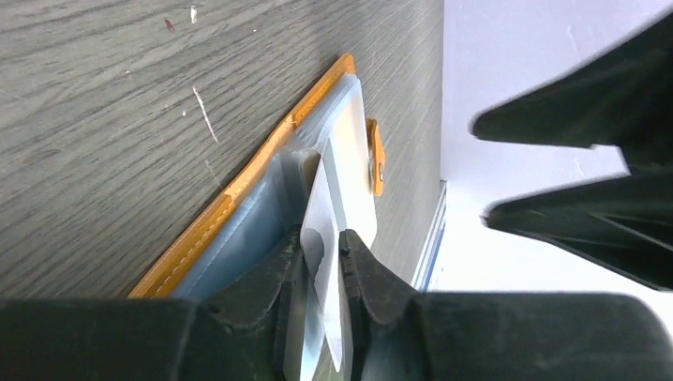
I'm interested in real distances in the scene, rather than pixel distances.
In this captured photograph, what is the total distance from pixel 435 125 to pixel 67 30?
40.7 cm

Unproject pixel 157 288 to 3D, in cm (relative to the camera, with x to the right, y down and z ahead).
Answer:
(-4.2, 2.3, 9.5)

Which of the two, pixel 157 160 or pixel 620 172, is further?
pixel 620 172

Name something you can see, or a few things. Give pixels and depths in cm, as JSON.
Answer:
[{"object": "flat square orange wallet", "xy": [244, 234], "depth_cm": 11.6}]

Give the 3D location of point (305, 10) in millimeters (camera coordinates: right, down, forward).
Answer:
(-12, -66, 148)

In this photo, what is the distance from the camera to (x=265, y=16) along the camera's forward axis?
0.412 feet

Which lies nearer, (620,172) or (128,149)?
(128,149)

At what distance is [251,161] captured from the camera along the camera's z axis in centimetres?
12.5

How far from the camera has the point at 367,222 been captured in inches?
8.34

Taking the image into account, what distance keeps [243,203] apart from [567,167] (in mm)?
485

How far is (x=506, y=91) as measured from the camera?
1.531 feet

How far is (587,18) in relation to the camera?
40.1 cm

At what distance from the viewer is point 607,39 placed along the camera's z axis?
0.405m

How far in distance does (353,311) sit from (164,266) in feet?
0.165

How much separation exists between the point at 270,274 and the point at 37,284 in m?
0.045

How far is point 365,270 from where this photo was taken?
9.8cm

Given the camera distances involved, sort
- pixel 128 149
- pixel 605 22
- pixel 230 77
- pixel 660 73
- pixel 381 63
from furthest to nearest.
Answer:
pixel 605 22 > pixel 381 63 > pixel 660 73 > pixel 230 77 > pixel 128 149

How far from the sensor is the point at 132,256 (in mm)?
89
